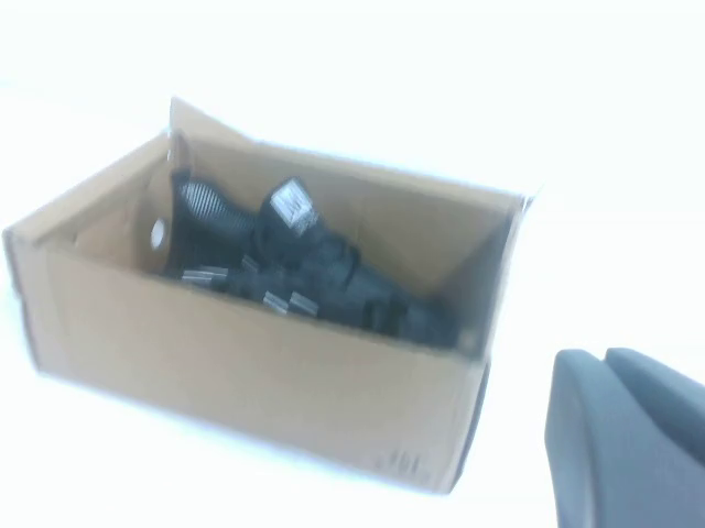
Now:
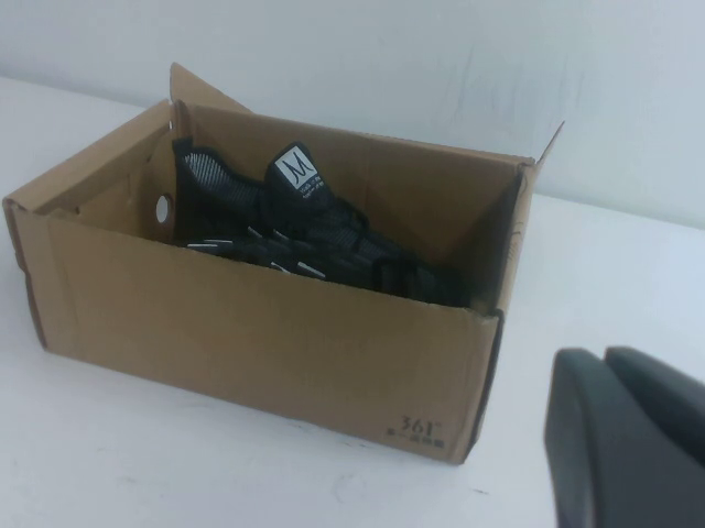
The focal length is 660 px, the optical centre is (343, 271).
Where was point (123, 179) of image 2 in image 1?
[121, 207]
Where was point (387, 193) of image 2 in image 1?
[380, 226]
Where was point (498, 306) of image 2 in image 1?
[485, 350]
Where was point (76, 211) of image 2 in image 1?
[73, 239]
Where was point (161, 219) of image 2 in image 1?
[156, 243]
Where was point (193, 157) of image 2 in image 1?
[190, 187]
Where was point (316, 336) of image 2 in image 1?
[307, 373]
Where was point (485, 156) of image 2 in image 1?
[476, 195]
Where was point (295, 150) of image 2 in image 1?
[292, 184]
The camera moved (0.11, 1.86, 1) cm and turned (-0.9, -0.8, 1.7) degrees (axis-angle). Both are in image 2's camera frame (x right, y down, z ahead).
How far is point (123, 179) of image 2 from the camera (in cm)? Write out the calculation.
In image 1: (121, 207)
Lens distortion: small
With the camera's turn undone = (121, 207) rotated by (0.9, 0.8, -1.7) degrees = (129, 203)
Disparity in y = 203 - 179 = 24 px
Pixels from centre = 203 - 271 = -68 px
Depth = (focal length · move down - pixels from centre · move ahead) / disparity = (660 · 1.86 - (-68) · 1) / 24 = (1227.6 - (-68)) / 24 = 1295.6 / 24 = 54.0 cm
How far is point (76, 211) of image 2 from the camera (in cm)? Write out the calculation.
In image 1: (73, 239)
Lens distortion: small
With the camera's turn undone = (73, 239) rotated by (0.9, 0.8, -1.7) degrees = (83, 237)
Disparity in y = 237 - 211 = 26 px
Pixels from centre = 237 - 271 = -34 px
Depth = (focal length · move down - pixels from centre · move ahead) / disparity = (660 · 1.86 - (-34) · 1) / 26 = (1227.6 - (-34)) / 26 = 1261.6 / 26 = 48.5 cm
